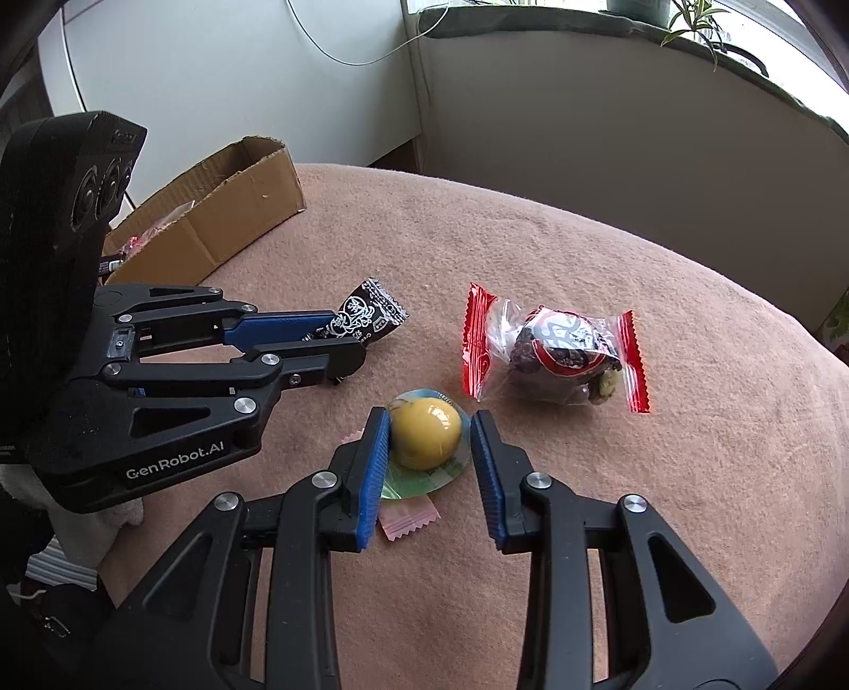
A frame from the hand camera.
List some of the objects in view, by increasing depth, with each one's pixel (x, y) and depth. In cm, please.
pink candy wrapper: [397, 518]; 11.1 cm
yellow ball candy: [425, 432]; 11.7 cm
red clear snack package: [543, 353]; 11.9 cm
cardboard box: [245, 189]; 21.1 cm

